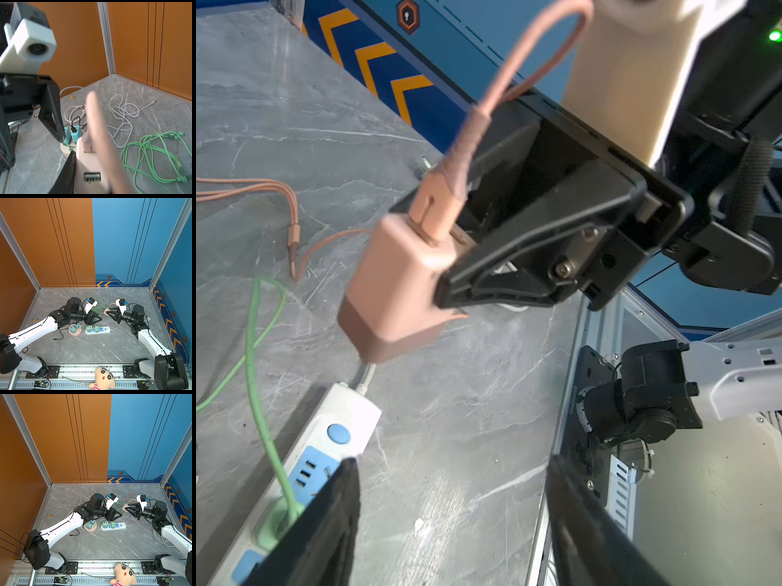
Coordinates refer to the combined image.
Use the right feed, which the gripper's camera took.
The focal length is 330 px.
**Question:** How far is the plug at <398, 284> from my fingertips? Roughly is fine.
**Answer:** approx. 2 inches

